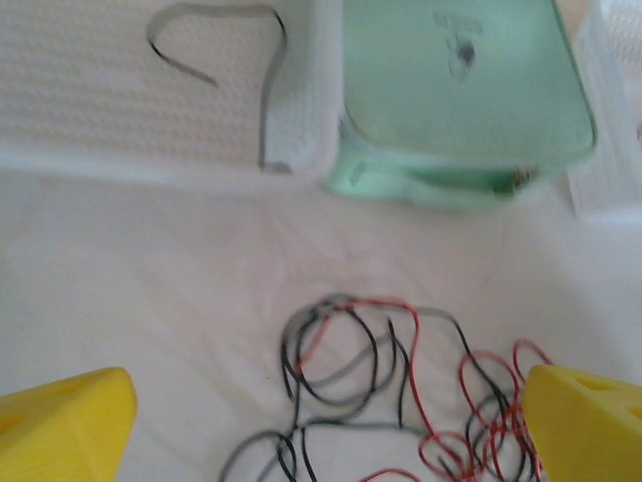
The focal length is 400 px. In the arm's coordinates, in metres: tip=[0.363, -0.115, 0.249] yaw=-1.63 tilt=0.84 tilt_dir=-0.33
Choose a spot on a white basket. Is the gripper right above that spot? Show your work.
White basket: pixel (94, 107)
Going straight down, the gripper lands at: (244, 386)
Gap right in the picture: about -0.138 m
Gap up in the picture: about 0.217 m
Picture right, in the arm's axes = (cos(yaw), sin(yaw)) = (cos(-1.63), sin(-1.63)) = (-0.059, -0.998)
Picture up, in the arm's axes = (-sin(yaw), cos(yaw)) = (0.998, -0.059)
Move = gap right * picture right + gap up * picture up = -0.138 * (-0.059, -0.998) + 0.217 * (0.998, -0.059) = (0.225, 0.125) m
Target = tip + move = (0.363, -0.115) + (0.225, 0.125) = (0.588, 0.010) m
Length of the move = sqrt(0.225^2 + 0.125^2) = 0.257 m
Lined up (within 0.02 m)? 0.257 >= 0.02, so no
